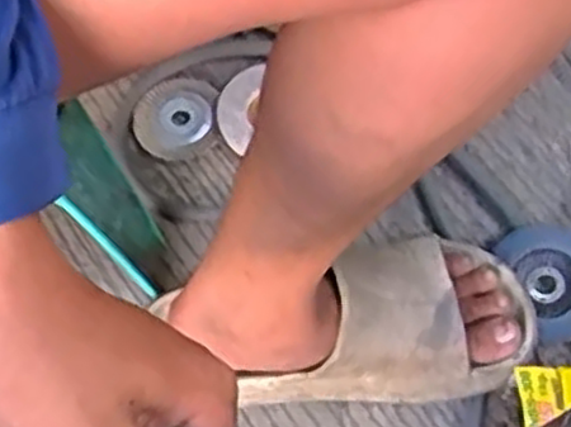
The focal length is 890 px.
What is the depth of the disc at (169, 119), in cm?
78.3
